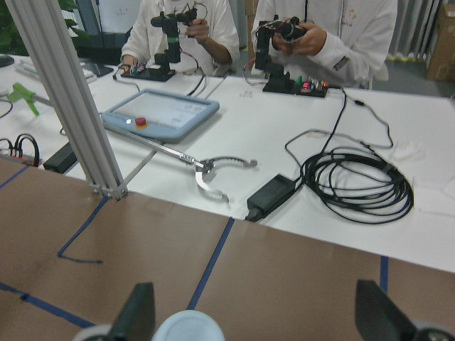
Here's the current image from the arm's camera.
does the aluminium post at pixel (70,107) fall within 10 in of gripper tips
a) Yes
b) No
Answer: b)
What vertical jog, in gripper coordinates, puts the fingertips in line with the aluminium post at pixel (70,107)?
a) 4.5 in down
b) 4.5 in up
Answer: b)
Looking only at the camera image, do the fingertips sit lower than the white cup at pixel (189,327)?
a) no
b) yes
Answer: a)
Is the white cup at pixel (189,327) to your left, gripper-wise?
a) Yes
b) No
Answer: a)
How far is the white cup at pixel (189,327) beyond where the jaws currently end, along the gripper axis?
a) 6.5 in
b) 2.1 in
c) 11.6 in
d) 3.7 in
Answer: d)
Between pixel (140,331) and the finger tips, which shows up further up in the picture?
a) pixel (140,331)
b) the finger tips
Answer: b)
